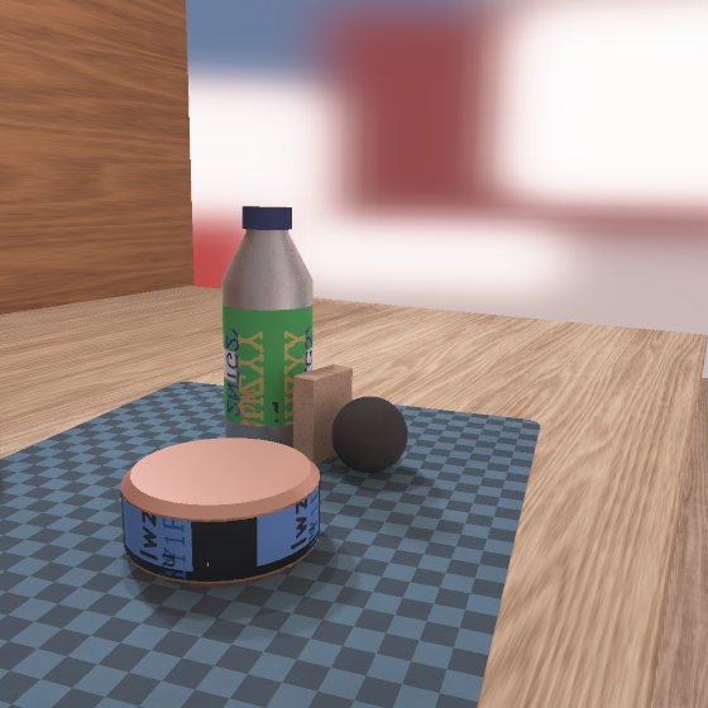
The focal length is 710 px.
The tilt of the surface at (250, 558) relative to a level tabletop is 90°.
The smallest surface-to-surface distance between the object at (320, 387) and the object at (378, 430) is 0.7 cm.
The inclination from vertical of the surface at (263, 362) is 0°.
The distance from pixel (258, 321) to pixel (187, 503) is 16.0 cm.
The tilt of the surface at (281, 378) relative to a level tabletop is 90°.
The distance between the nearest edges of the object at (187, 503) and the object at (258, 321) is 7.3 cm.
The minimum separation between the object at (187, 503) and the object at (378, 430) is 4.5 cm.
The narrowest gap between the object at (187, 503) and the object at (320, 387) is 5.4 cm.
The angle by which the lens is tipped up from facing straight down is 77°.
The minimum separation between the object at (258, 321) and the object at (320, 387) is 1.5 cm.
